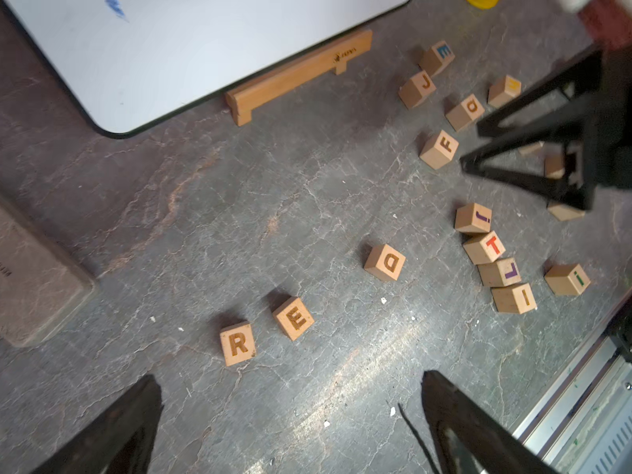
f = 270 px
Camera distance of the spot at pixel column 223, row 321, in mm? 275
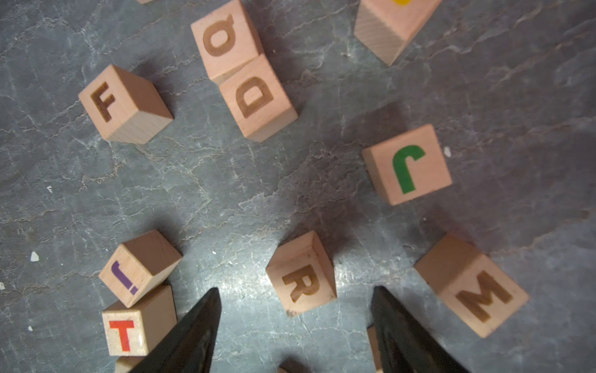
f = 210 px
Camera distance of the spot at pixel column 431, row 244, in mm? 131
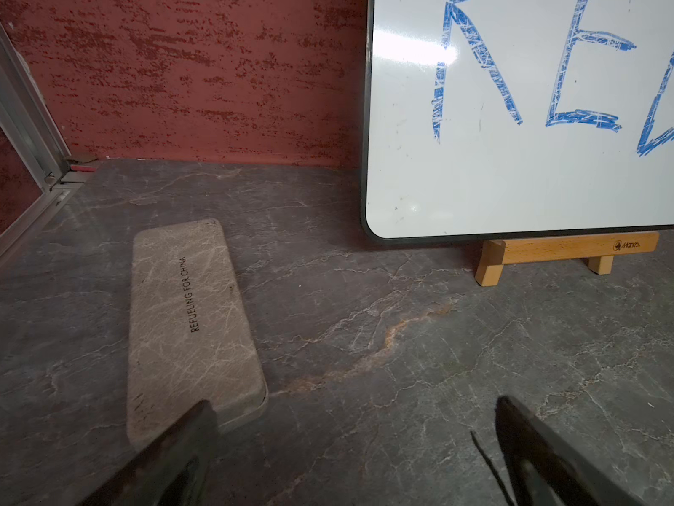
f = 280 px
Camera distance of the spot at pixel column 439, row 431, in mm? 183
